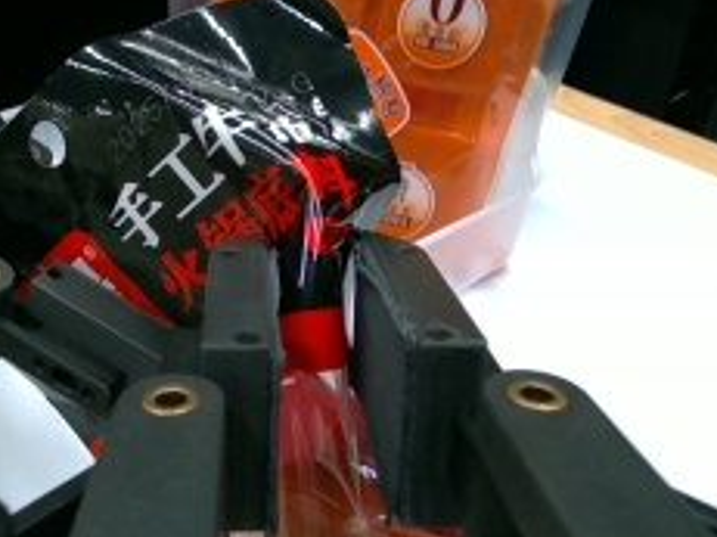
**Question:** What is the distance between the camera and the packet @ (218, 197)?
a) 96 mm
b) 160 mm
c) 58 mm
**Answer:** a

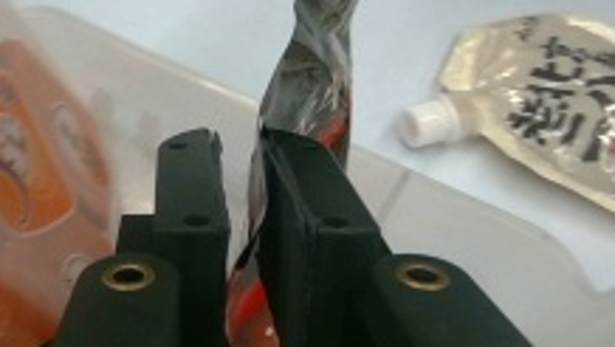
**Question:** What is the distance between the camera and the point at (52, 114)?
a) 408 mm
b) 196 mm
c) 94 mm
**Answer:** b

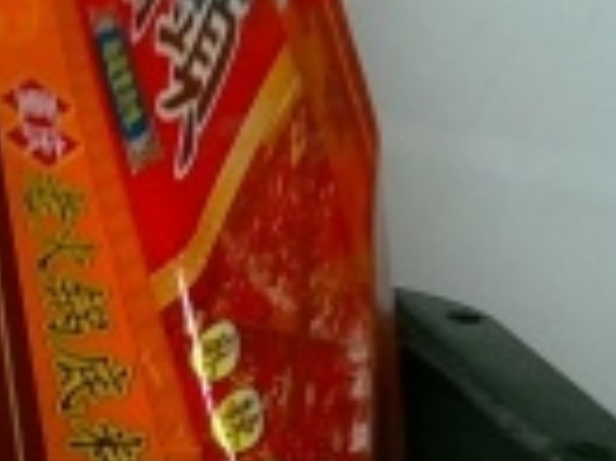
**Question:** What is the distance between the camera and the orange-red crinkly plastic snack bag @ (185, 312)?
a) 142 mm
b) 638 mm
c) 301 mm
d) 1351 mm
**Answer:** a

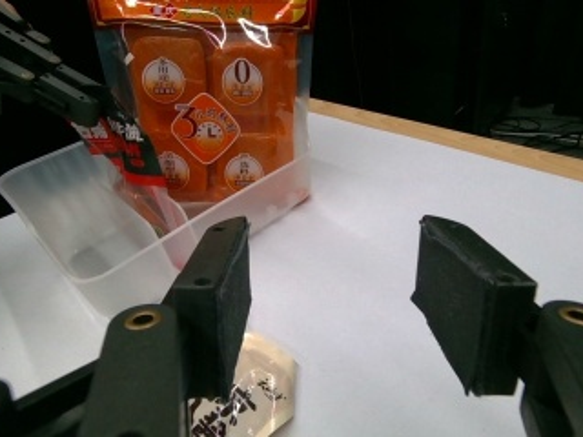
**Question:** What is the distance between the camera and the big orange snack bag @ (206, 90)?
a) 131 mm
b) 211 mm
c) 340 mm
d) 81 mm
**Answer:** c

